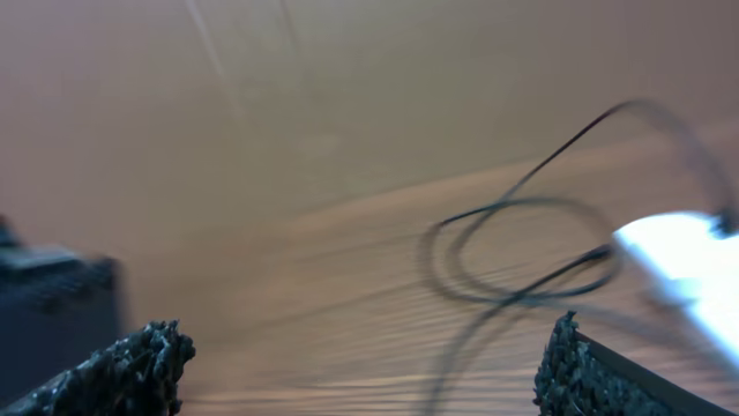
Q: What is the distance between the camera and pixel (x=113, y=215)? (Unit: cm)
A: Approximately 75.1 cm.
Q: What's the camera's distance to pixel (x=246, y=386)? (Unit: cm)
A: Depth: 34.7 cm.
Q: From the camera, how far is pixel (x=523, y=153)? (Unit: cm)
A: Estimated at 59.0 cm.
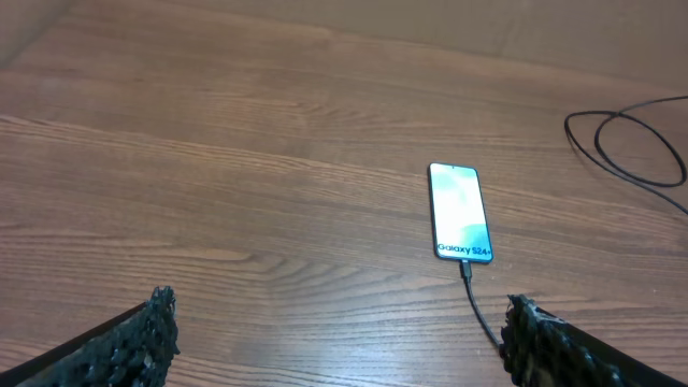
Q: What is the distance between the camera and pixel (x=657, y=65)? (Unit: cm)
A: Approximately 75.2 cm.
Q: What's the camera's distance to pixel (x=59, y=297)? (Unit: cm)
A: Depth: 36.5 cm.
Q: From the camera, how far is pixel (x=71, y=49)? (Unit: cm)
A: Estimated at 59.7 cm.
